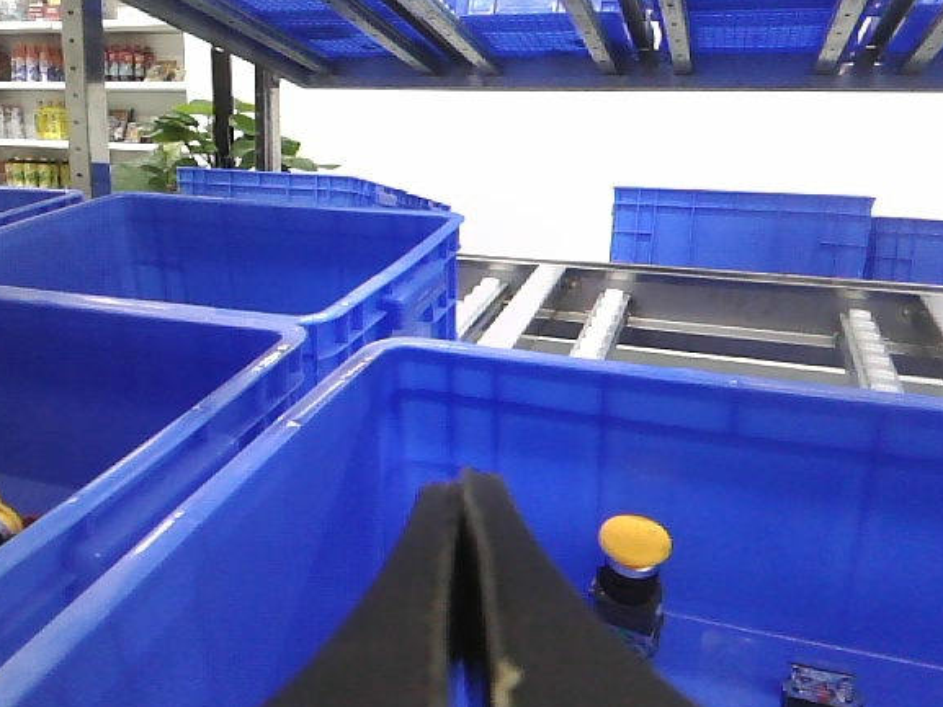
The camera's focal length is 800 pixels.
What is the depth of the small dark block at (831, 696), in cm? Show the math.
Actual size: about 3.6 cm
Opposite edges: (783, 696), (858, 696)
Size in the image = 858 - 783 = 75 px
Distance from the camera = focal length * actual size / size in the image = 800 * 3.6 / 75 = 38.4 cm
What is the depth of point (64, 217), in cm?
85.3
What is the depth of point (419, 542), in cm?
9.3
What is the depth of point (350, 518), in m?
0.460
